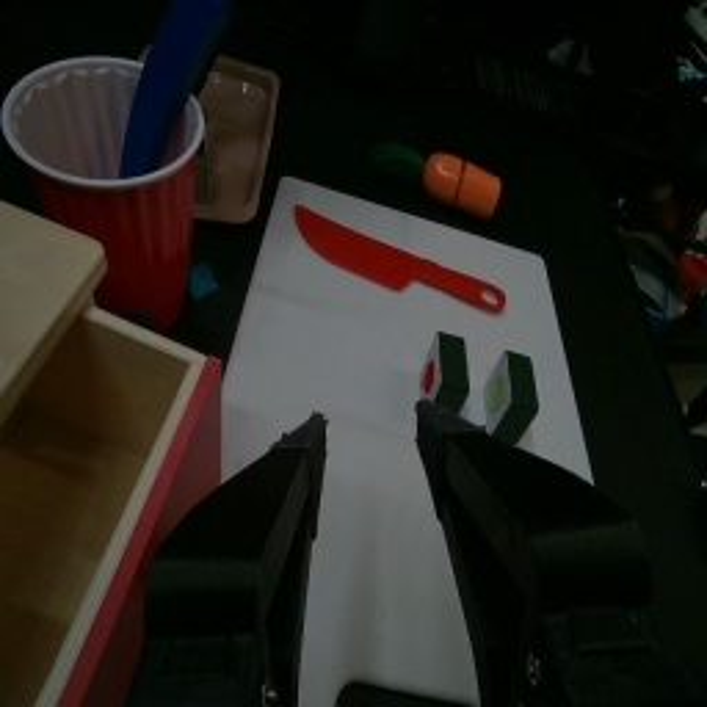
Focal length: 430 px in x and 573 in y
How far is the spot at 545,191 beyond the white cutting board @ 332,363 as seen from the camera? In centimetres, please. Digits only.
Answer:
20
Between the white cutting board @ 332,363 and the flat red knife @ 385,258, what's the distance? In centimetres, please. Digits only.
Answer:
11
what is distance of the spot at 156,117 to the camera
In centimetres, please. Digits only.
Answer:
25
